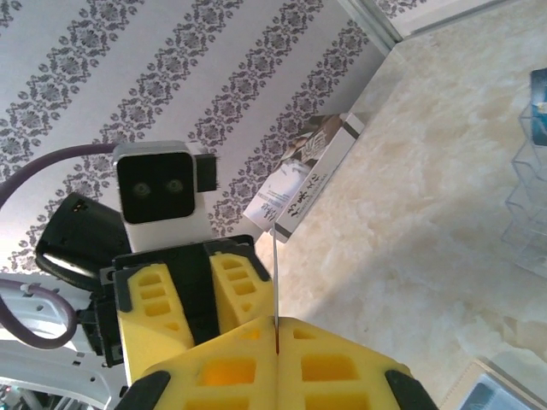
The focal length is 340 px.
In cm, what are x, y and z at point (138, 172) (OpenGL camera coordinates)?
(-7.2, 2.0, -18.0)

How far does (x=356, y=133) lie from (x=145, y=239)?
0.51 m

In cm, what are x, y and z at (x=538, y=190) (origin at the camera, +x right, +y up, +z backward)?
(24.6, 1.7, -30.9)

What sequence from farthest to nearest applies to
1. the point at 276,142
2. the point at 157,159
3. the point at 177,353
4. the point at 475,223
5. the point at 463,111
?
the point at 276,142 → the point at 463,111 → the point at 475,223 → the point at 157,159 → the point at 177,353

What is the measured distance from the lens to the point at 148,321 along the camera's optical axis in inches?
5.45

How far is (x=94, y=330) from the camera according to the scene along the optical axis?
0.30m

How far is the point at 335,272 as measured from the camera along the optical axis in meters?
0.47

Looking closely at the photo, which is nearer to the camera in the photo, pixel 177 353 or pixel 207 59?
pixel 177 353

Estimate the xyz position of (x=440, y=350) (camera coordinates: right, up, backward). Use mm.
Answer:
(149, -127, -297)

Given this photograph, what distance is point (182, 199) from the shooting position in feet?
0.65

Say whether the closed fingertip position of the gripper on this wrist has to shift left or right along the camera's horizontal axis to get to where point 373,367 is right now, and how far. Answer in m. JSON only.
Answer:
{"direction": "right", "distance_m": 0.019}

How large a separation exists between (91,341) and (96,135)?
449 millimetres

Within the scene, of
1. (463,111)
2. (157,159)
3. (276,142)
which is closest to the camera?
(157,159)

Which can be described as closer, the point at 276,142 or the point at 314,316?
the point at 314,316

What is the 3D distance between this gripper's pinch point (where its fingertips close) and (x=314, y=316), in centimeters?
37.7

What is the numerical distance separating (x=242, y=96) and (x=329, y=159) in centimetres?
24.2

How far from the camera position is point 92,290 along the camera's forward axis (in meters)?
0.27

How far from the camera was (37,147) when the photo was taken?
60.2cm

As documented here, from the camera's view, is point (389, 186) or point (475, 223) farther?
point (389, 186)

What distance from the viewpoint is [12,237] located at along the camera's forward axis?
0.61m

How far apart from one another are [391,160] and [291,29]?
1.303 feet

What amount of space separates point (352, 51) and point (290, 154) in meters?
0.29

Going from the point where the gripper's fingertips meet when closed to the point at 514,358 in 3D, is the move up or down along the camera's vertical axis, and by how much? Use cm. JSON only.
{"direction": "down", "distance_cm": 7.8}

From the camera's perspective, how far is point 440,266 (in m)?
0.34

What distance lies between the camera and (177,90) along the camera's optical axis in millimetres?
664

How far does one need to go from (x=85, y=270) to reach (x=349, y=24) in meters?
0.75

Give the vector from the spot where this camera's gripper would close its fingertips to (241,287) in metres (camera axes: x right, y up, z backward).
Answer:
(-0.017, -0.004, -0.073)
